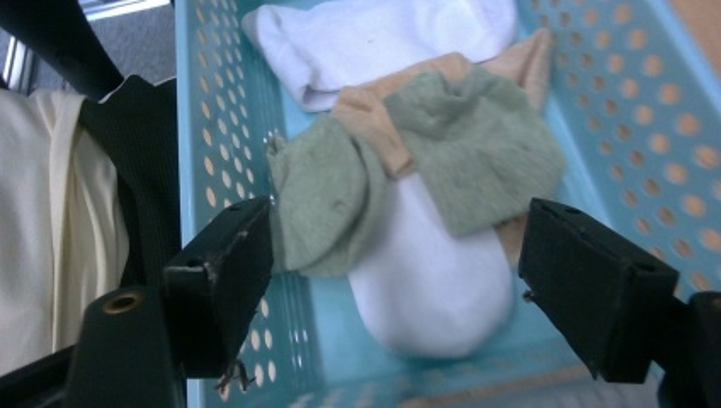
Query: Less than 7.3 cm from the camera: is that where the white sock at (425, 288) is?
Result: no
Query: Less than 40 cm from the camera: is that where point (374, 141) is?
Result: yes
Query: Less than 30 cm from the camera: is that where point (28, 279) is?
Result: yes
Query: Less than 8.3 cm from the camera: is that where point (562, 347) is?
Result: no
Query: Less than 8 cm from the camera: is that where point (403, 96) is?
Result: no
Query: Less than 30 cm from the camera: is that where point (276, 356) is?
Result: yes
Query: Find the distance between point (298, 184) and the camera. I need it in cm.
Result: 19.5
